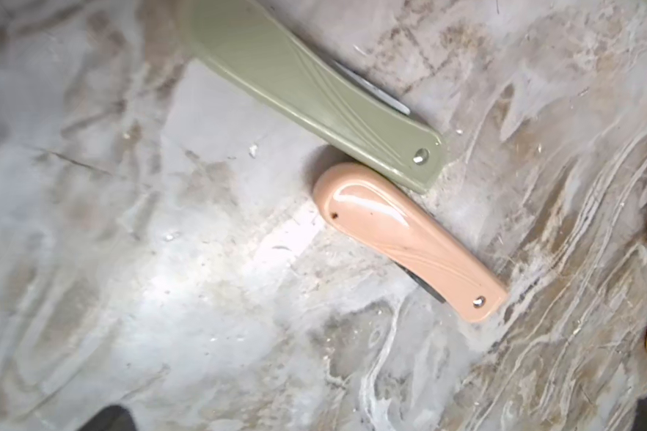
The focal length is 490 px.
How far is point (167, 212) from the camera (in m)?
0.154
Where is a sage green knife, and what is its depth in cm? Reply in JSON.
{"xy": [298, 79], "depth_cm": 14.6}
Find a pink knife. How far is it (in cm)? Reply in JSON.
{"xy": [404, 251], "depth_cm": 17.9}
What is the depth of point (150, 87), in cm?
14.1
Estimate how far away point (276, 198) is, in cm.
16.7
